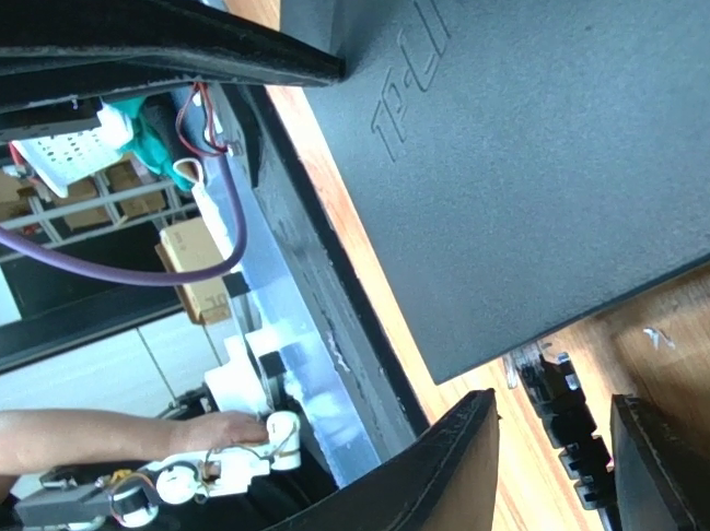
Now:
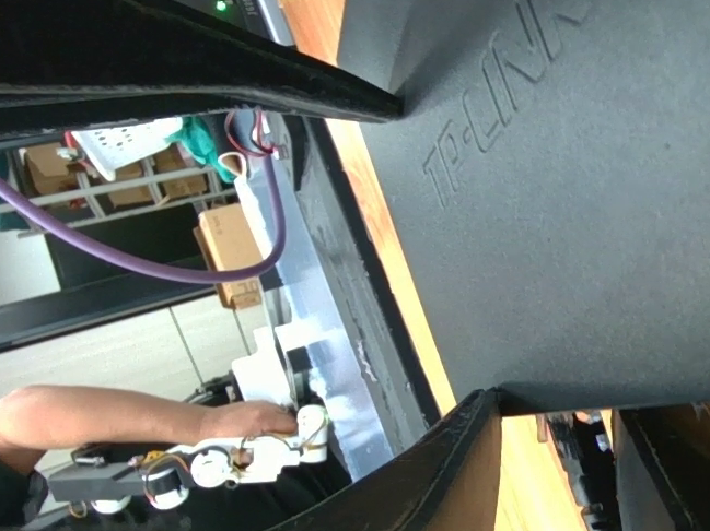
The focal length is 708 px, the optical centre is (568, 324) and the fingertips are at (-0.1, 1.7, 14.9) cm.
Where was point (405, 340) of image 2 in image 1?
[375, 325]
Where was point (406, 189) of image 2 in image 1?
[357, 153]
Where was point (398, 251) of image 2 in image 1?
[360, 232]
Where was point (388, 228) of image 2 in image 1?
[348, 211]
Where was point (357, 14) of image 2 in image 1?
out of view
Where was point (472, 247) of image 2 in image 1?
[424, 197]
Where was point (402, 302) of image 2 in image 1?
[368, 285]
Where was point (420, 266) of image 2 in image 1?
[379, 231]
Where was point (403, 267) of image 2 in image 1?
[366, 247]
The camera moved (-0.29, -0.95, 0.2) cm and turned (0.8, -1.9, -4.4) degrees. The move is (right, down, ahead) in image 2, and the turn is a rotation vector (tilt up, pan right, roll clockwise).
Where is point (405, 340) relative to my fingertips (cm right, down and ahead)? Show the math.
In image 1: (375, 325)
Lens distortion: small
With the camera's turn undone = (375, 325) rotated by (-0.8, 1.9, 4.4) degrees = (400, 321)
Parallax in y = 321 - 340 = -19 px
Pixels from centre = 321 - 324 = -3 px
Depth = (focal length · move down - pixels from centre · move ahead) / parallax = (708 · (-0.95) - (-3) · 0.2) / (-19) = (-672.6 - (-0.6)) / (-19) = -672 / (-19) = 35.4 cm
Right of the camera = (x - centre x) · depth / focal length = (405 - 568) · 35.4 / 708 = -8.2 cm
Down from the camera = (y - centre y) · depth / focal length = (340 - 324) · 35.4 / 708 = 0.8 cm
From the fingertips = (right, down, depth) - fingertips = (-8.2, 0.8, 35.4) - (-0.1, 1.7, 14.9) = (-8.1, -0.9, 20.5) cm
Between the fingers? no
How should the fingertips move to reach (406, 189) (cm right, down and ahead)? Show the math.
In image 1: (357, 153)
Lens distortion: small
With the camera's turn undone = (357, 153) rotated by (-0.8, 1.9, 4.4) degrees = (396, 150)
Parallax in y = 150 - 189 = -39 px
Pixels from centre = 150 - 324 = -174 px
Depth = (focal length · move down - pixels from centre · move ahead) / parallax = (708 · (-0.95) - (-174) · 0.2) / (-39) = (-672.6 - (-34.8)) / (-39) = -637.8 / (-39) = 16.4 cm
Right of the camera = (x - centre x) · depth / focal length = (406 - 568) · 16.4 / 708 = -3.8 cm
Down from the camera = (y - centre y) · depth / focal length = (189 - 324) · 16.4 / 708 = -3.1 cm
From the fingertips = (right, down, depth) - fingertips = (-3.8, -3.1, 16.4) - (-0.1, 1.7, 14.9) = (-3.7, -4.8, 1.5) cm
Between the fingers? no
